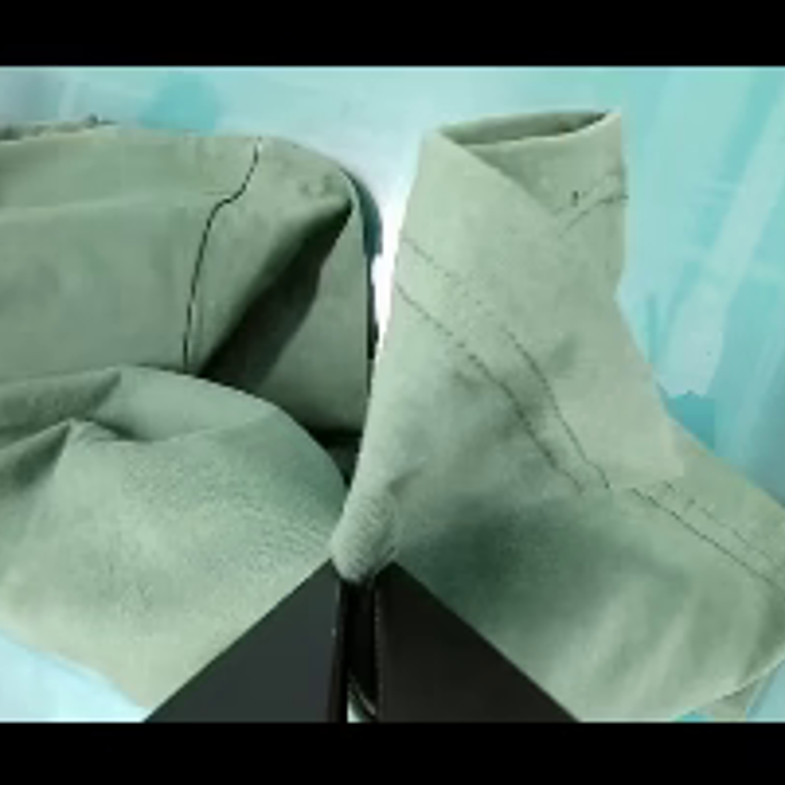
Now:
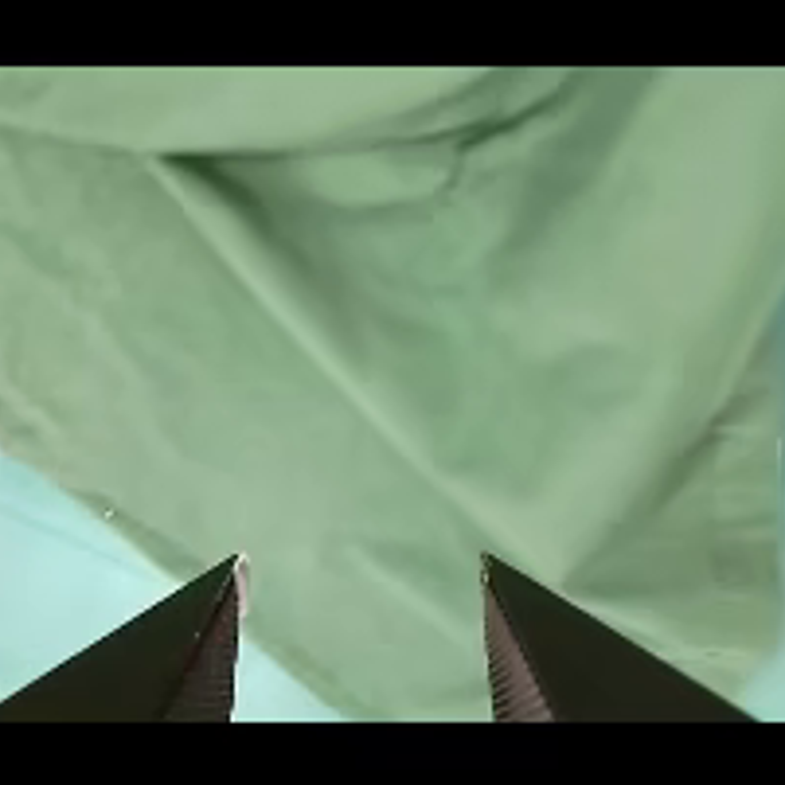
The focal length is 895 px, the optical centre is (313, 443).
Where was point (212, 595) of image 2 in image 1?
on the gripper
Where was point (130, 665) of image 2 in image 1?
on the gripper
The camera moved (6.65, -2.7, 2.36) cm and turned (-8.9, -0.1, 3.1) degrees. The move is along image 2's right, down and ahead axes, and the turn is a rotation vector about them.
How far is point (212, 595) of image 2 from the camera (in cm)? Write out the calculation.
Same point in image 1: it moves with the camera, so can't triangulate
Depth ~ 14.6 cm
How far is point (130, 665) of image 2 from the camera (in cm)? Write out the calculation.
Same point in image 1: it moves with the camera, so can't triangulate
Depth ~ 11.9 cm
